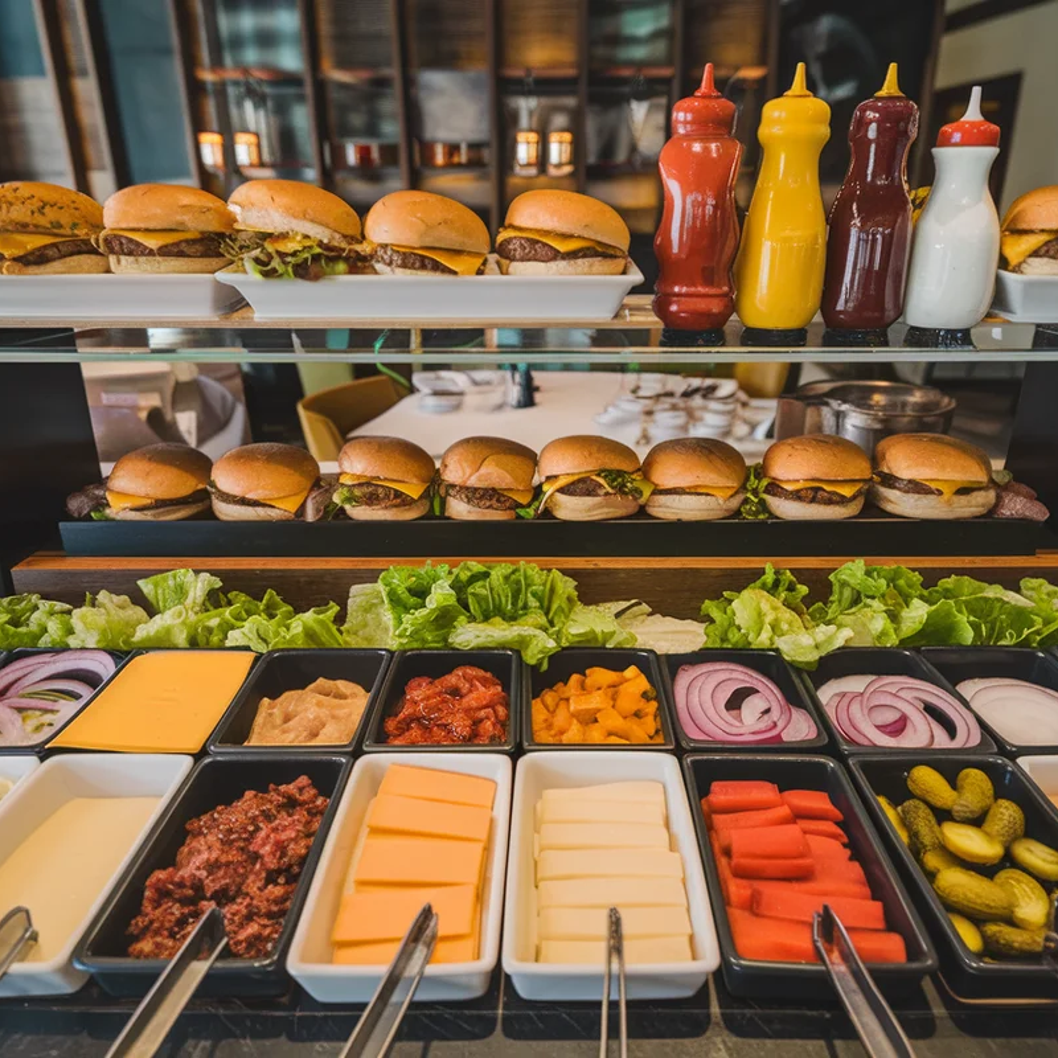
The white squeeze bottle located at (955, 228) is roughly 2.4 in across.
Taking its longest dimension, the ketchup bottle located at (697, 214) measures about 8.0 in.
From the image, the width of the ketchup bottle located at (697, 214) is estimated at 2.2 in.
Measured along its longest side, the white squeeze bottle located at (955, 228) is about 7.3 in.
The estimated width of the mustard bottle located at (786, 214) is 2.3 in.
The longest side of the mustard bottle located at (786, 214) is approximately 8.1 in.
